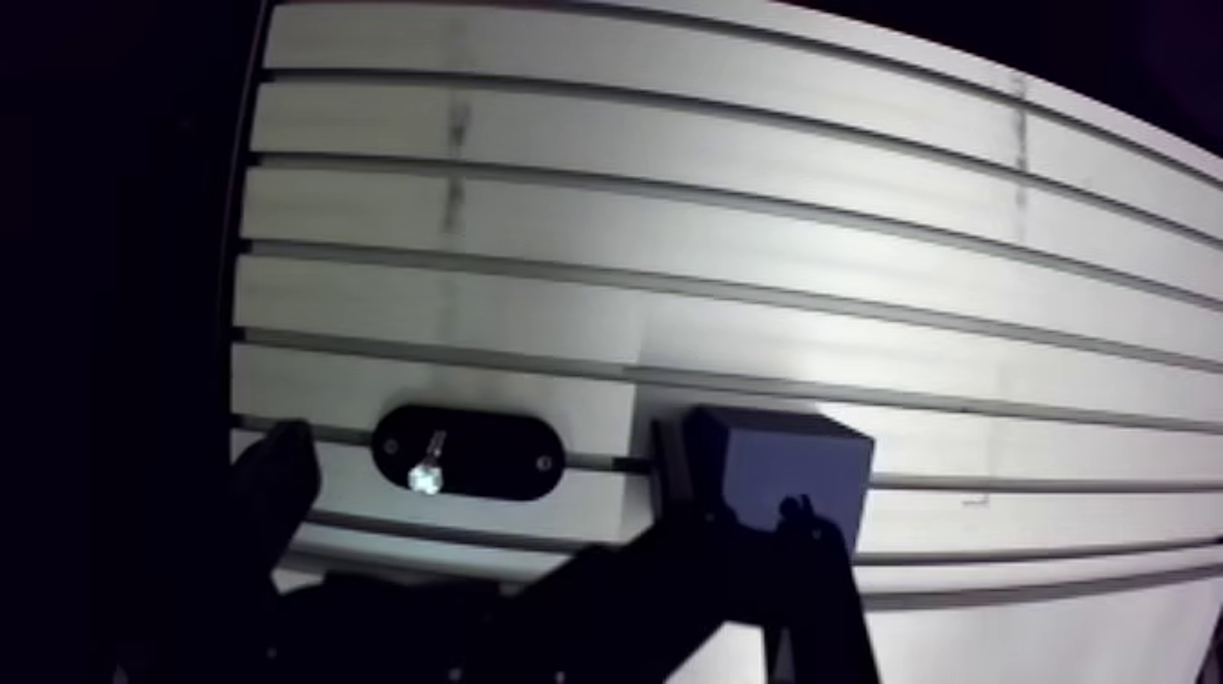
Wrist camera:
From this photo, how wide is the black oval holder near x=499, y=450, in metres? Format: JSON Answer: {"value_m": 0.044}
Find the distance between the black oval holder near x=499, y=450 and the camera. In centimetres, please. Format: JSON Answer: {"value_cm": 36.1}
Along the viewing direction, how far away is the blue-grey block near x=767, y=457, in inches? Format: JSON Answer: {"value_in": 12.2}
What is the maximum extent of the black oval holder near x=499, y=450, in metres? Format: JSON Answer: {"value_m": 0.104}
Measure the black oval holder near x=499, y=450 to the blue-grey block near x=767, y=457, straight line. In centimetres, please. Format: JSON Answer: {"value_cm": 13.8}
